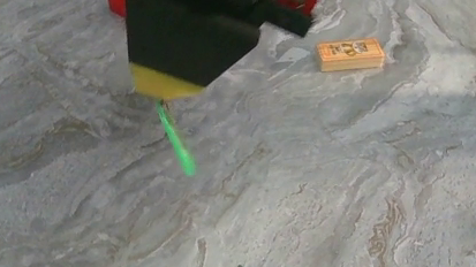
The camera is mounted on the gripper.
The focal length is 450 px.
To be in the horizontal centre of the wrist-camera image, the small tan box near column 349, row 55 would need to be nudged to the left.
Judged by distance to the camera, the red block near column 293, row 6 versus the small tan box near column 349, row 55 is closer.
